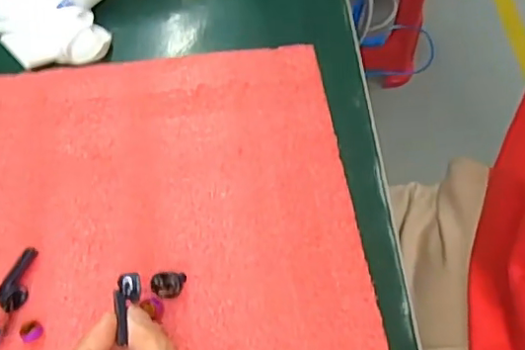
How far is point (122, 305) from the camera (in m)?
0.273
